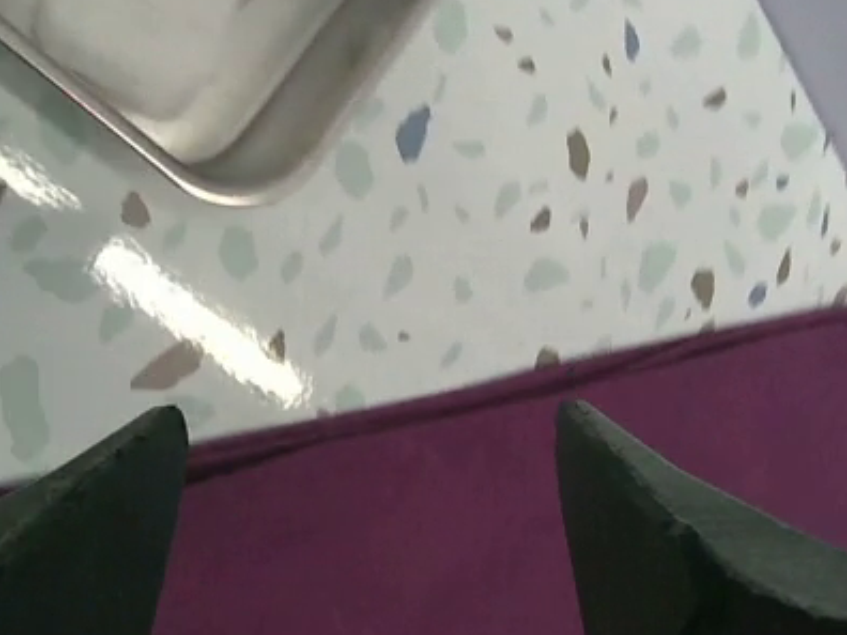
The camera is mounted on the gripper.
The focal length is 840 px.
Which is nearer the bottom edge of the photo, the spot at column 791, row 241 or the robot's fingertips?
the robot's fingertips
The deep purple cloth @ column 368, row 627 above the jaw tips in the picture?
no
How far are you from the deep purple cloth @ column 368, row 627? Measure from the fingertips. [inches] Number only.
8.1
